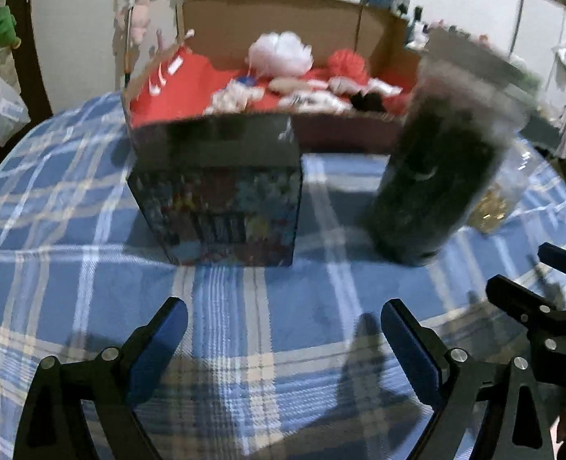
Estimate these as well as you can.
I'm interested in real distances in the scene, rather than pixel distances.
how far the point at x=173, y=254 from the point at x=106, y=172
About 0.127 meters.

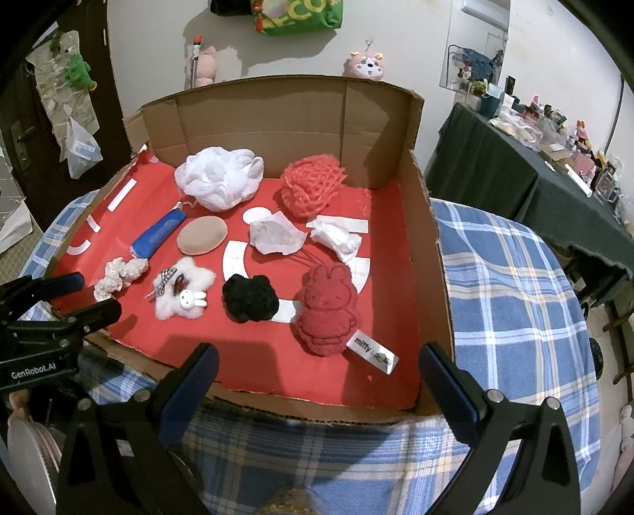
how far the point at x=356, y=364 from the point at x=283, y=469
About 0.091 meters.

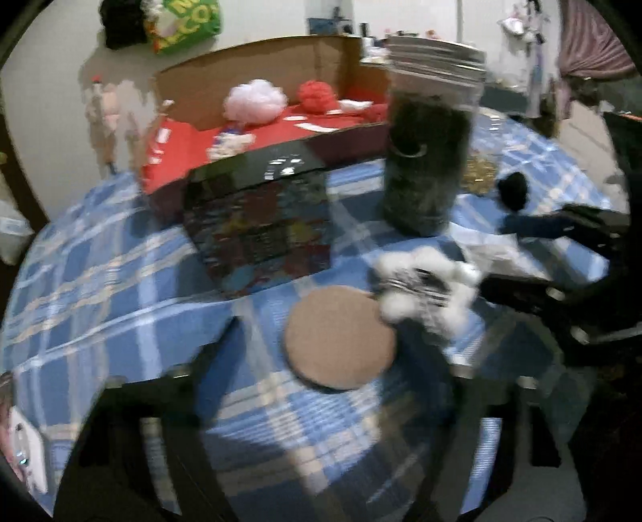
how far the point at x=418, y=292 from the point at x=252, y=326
About 0.086 meters.

